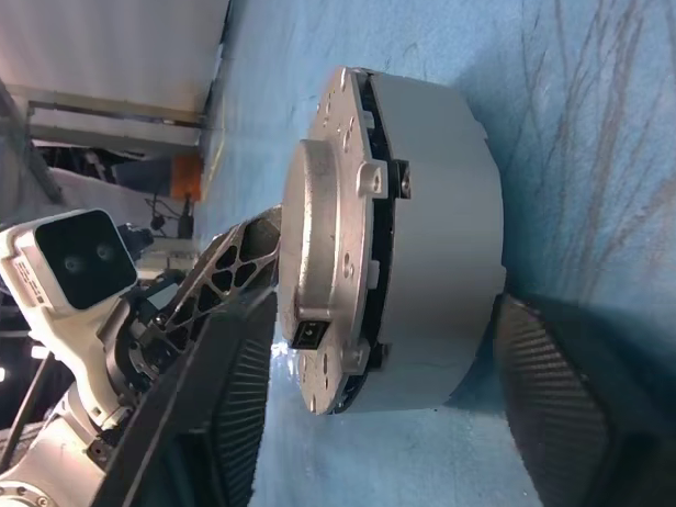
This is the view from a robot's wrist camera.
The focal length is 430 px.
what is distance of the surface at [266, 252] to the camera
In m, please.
about 0.150 m

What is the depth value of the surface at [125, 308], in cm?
about 17.4 cm

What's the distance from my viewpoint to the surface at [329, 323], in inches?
about 4.0 in

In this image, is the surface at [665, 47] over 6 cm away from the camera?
yep

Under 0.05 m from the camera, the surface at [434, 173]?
nope

